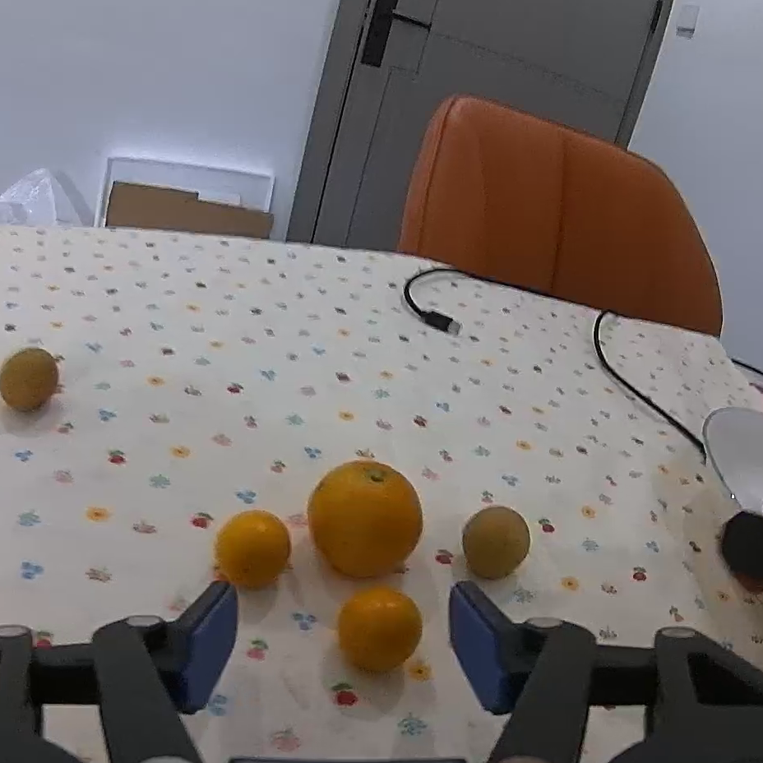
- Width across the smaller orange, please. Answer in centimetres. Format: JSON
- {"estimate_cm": 2.4}
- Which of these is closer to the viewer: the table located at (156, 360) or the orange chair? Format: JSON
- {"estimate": "table"}
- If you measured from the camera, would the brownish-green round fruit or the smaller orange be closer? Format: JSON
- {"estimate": "smaller orange"}
